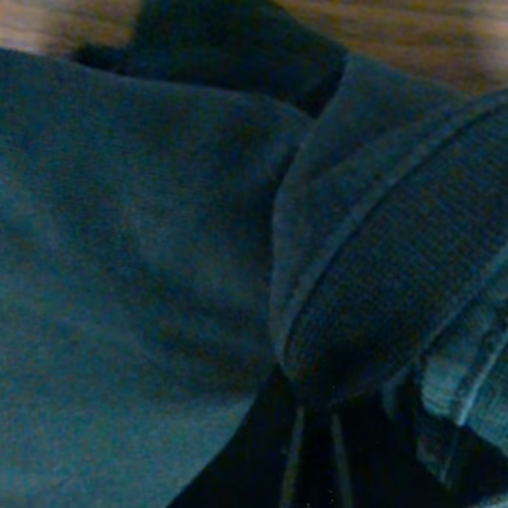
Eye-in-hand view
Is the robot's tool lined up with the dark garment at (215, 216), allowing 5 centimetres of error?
yes
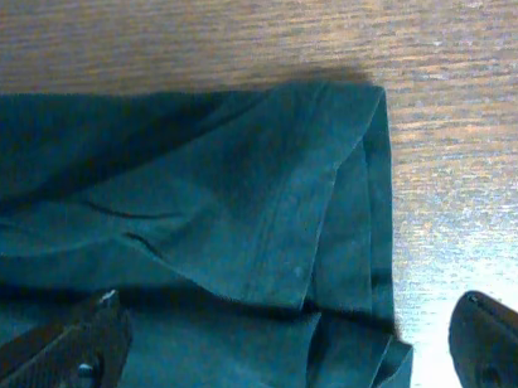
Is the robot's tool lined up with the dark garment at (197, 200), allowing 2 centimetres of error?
no
